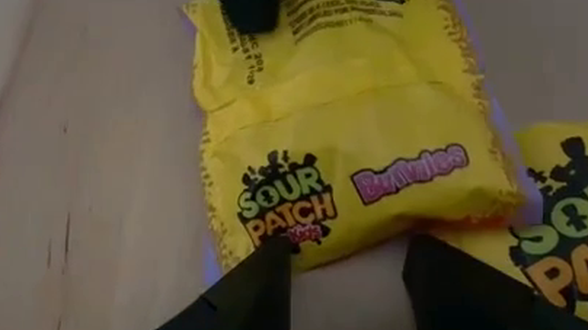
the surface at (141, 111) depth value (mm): 133
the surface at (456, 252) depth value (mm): 92
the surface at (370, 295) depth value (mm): 105
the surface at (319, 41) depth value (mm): 108
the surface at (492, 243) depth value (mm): 99
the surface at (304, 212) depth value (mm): 101
